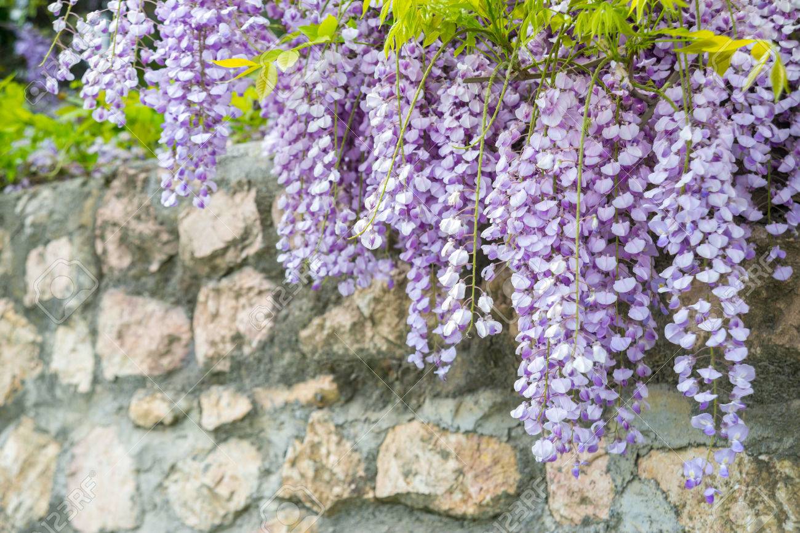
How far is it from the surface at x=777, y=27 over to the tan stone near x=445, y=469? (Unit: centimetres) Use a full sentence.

The Euclidean distance from the surface at x=777, y=27 to the tan stone near x=445, y=469 measures 51.2 cm.

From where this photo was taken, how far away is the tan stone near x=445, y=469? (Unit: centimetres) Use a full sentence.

From where the picture was taken, the tan stone near x=445, y=469 is about 102.1 cm away.

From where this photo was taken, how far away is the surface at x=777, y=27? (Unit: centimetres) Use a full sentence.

The surface at x=777, y=27 is at a depth of 79.6 cm.

